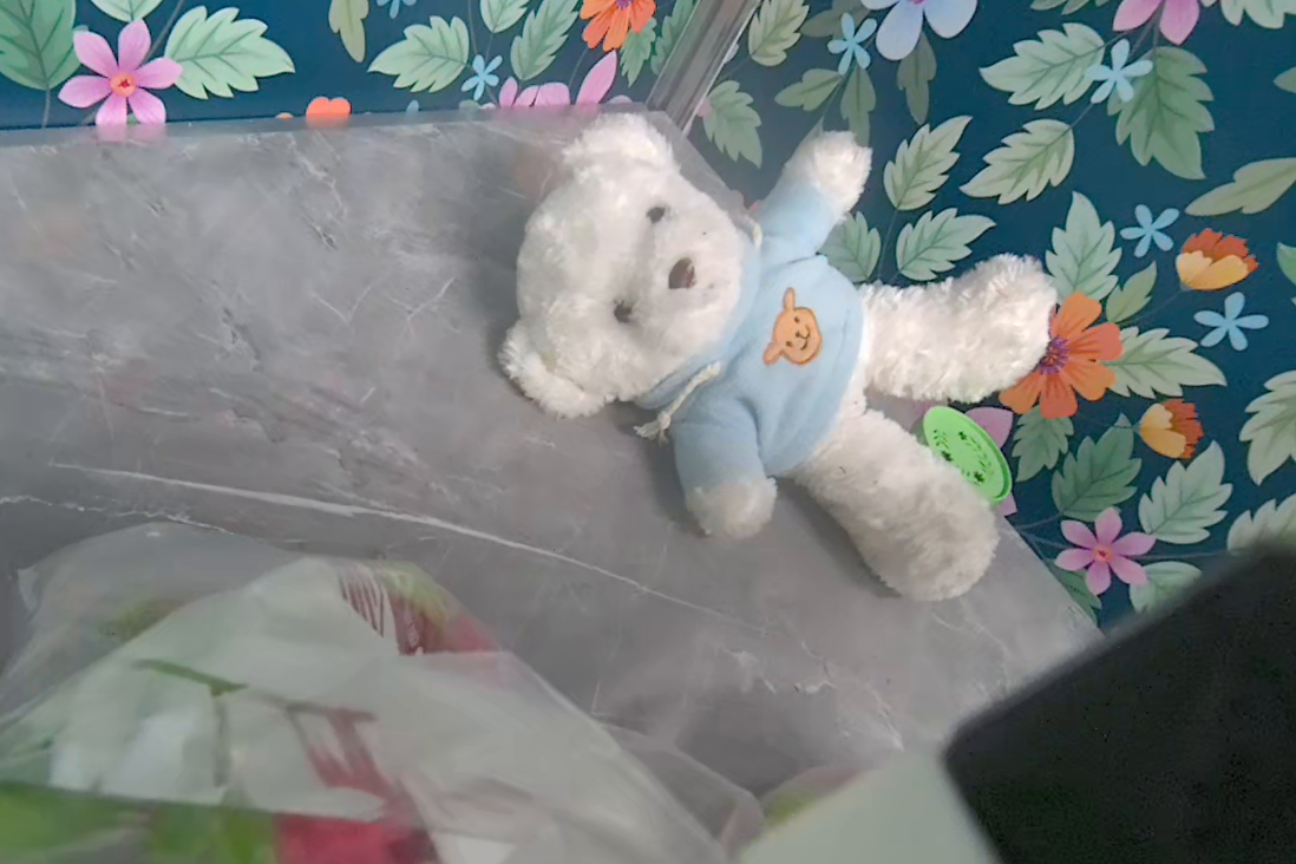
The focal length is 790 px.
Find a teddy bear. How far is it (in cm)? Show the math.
Location: (684, 309)
Edges: (715, 536), (840, 132)
Span in pixels = sqrt((840 - 715)^2 + (536 - 132)^2) = 423 px
Physical span: about 22.2 cm
Distance = focal length * physical span / span in pixels = 790 * 22.2 / 423 = 41.5 cm
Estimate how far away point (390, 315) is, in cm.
43.2
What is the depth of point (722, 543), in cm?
44.7
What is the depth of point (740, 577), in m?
0.439
